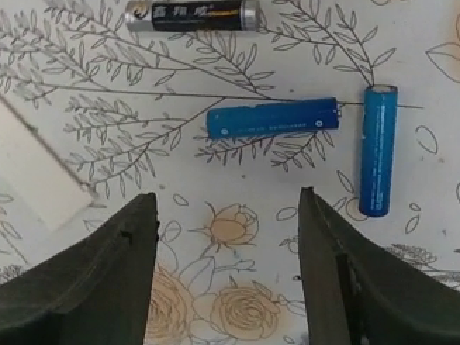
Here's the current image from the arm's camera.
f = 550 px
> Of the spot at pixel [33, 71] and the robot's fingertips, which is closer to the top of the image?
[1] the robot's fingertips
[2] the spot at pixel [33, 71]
[2] the spot at pixel [33, 71]
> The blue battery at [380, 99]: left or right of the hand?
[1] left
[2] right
[2] right
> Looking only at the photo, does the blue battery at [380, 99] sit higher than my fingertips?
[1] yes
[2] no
[1] yes
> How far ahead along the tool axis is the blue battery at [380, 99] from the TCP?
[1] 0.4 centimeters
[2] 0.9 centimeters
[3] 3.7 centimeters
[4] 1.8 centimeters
[3] 3.7 centimeters
